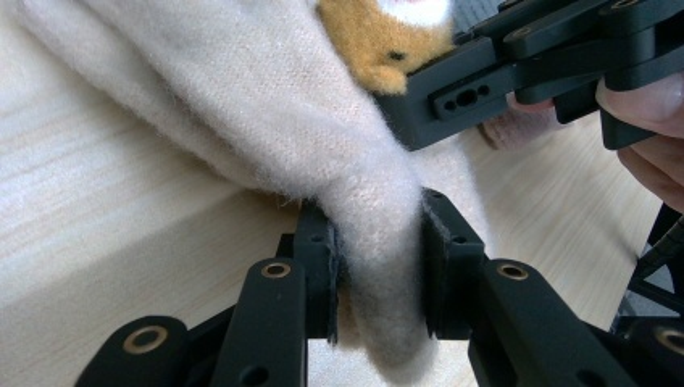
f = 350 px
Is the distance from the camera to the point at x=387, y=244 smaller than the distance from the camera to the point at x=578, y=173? Yes.
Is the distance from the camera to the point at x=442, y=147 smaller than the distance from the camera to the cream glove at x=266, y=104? No.
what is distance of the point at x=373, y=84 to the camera Around 8.5 cm.
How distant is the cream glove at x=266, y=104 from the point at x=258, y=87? Around 0.4 cm.
